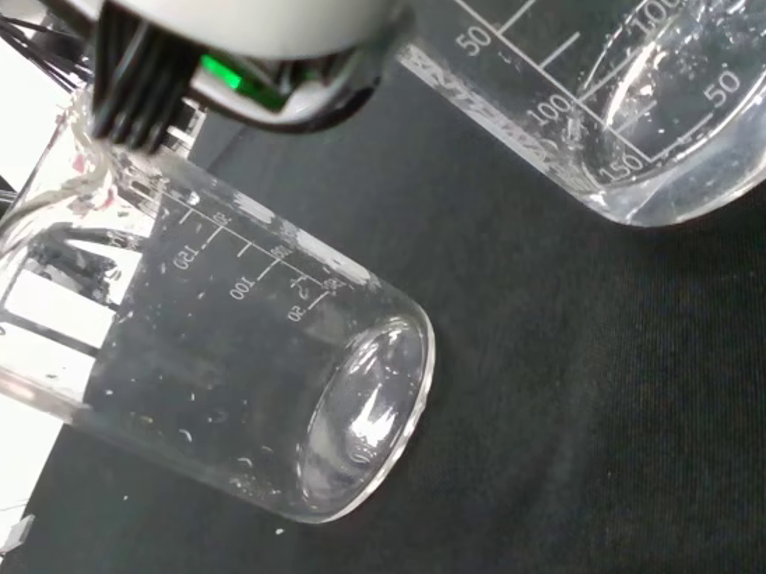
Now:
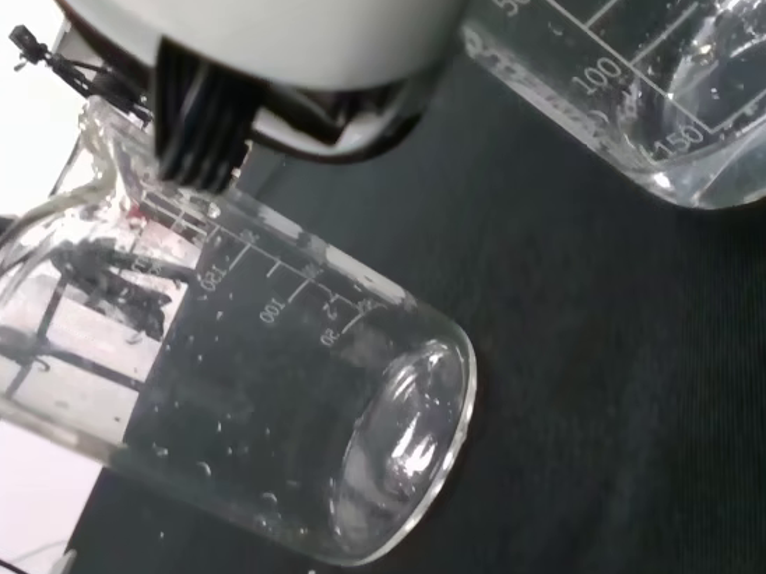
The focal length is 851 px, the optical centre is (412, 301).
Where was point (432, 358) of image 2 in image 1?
[392, 333]
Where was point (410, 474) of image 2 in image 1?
[372, 440]
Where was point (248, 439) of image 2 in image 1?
[225, 409]
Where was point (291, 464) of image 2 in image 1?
[263, 431]
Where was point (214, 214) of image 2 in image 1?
[194, 201]
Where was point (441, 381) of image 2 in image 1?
[401, 355]
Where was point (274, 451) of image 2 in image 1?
[248, 419]
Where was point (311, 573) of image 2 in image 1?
[278, 531]
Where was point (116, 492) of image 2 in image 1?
[74, 459]
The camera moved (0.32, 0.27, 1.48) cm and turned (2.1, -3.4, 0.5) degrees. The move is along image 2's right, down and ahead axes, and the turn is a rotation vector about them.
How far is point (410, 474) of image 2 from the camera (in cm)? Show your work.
In image 1: (372, 440)
Lens distortion: small
With the camera's turn undone = (372, 440) rotated by (-2.1, 3.4, -0.5) degrees = (424, 472)
Shift in x = 424 - 410 = 14 px
Pixels from centre = 424 - 412 = 12 px
Depth = (focal length * move right - pixels from centre * move ahead) / shift = (851 * 0.32 - 12 * 1.48) / 14 = (272.32 - 17.76) / 14 = 254.56 / 14 = 18.2 cm
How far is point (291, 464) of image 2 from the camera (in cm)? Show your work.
In image 1: (263, 431)
Lens distortion: small
With the camera's turn undone = (263, 431) rotated by (-2.1, 3.4, -0.5) degrees = (315, 463)
Shift in x = 315 - 291 = 24 px
Pixels from centre = 315 - 412 = -97 px
Depth = (focal length * move right - pixels from centre * move ahead) / shift = (851 * 0.32 - (-97) * 1.48) / 24 = (272.32 - (-143.56)) / 24 = 415.88 / 24 = 17.3 cm
